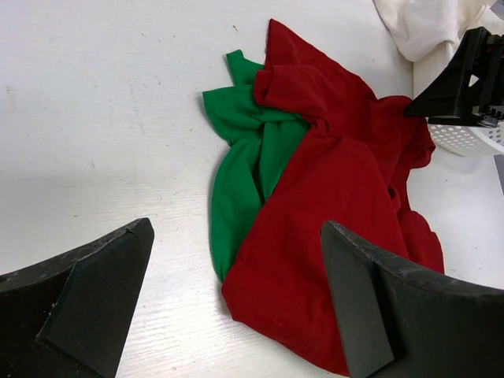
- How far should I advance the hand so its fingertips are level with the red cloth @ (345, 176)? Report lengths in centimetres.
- 15.5 centimetres
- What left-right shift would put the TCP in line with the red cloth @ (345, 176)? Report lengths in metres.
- 0.117 metres to the right
